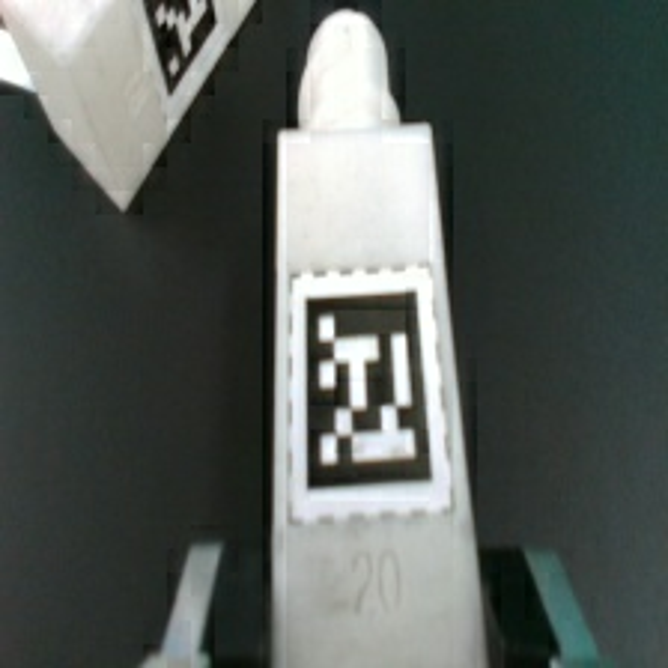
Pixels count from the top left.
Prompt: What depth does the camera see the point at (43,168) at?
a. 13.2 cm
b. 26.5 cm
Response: a.

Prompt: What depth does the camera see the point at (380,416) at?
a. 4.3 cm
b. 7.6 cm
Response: b.

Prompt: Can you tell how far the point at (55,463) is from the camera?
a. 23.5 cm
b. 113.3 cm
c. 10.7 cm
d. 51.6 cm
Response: c.

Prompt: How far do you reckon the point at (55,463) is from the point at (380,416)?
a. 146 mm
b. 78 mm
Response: b.

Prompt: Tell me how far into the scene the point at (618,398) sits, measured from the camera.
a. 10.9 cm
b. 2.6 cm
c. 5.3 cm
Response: a.

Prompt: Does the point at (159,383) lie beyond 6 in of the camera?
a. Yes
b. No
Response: b.

